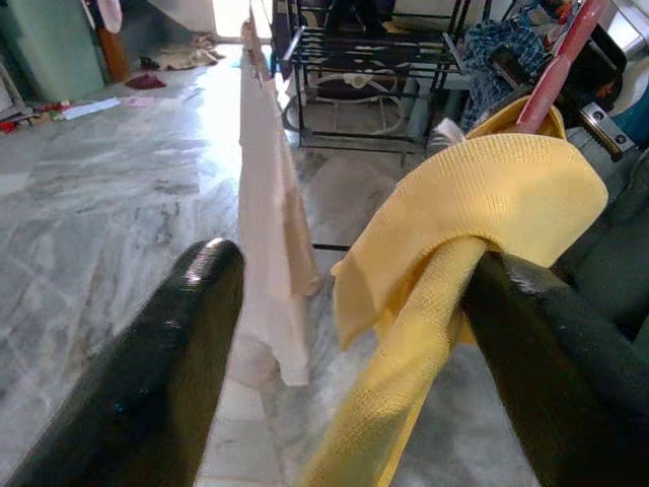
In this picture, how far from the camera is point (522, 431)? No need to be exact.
The camera is 8 cm from point (522, 431).
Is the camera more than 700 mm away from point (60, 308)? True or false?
True.
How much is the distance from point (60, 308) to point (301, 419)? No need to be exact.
It's about 71 cm.
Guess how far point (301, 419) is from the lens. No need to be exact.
Its depth is about 88 cm.
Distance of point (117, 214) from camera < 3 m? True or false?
True.
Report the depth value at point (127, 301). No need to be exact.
I'd say 110 cm.
